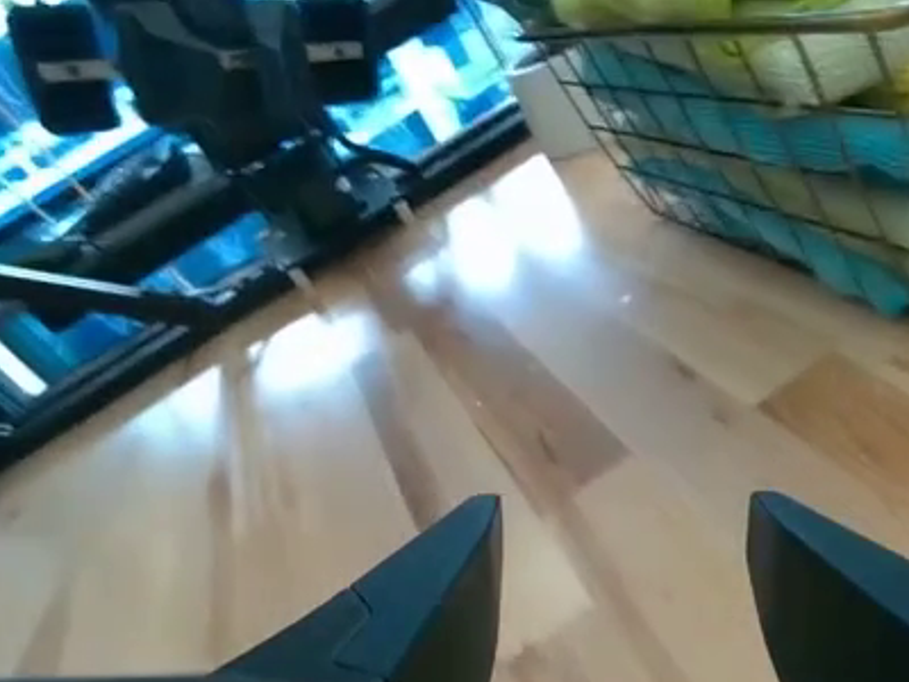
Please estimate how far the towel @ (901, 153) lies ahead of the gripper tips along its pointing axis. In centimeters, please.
14.4 cm
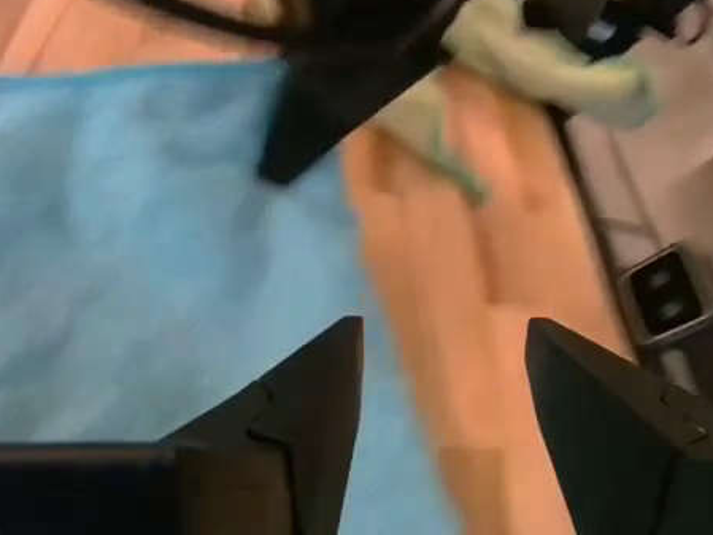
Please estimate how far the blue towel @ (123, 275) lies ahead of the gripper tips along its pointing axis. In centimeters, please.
7.1 cm
